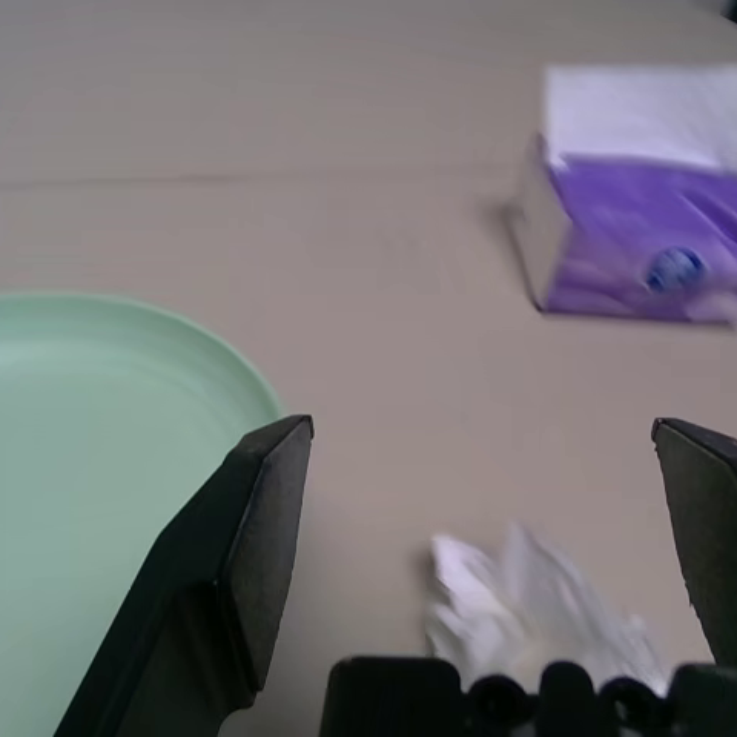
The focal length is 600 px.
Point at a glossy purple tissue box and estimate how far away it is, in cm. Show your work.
Location: (621, 237)
Opposite edges: (634, 317), (660, 163)
Apparent size = √((660 - 634)² + (317 - 163)²) = 156 px
True size ≈ 8.1 cm
Depth = focal length · true size / apparent size = 600 · 8.1 / 156 = 31.2 cm
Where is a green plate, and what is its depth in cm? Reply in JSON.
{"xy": [89, 410], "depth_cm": 21.4}
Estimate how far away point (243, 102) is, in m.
0.46
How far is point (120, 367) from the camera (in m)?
0.22
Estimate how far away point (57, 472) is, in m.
0.20
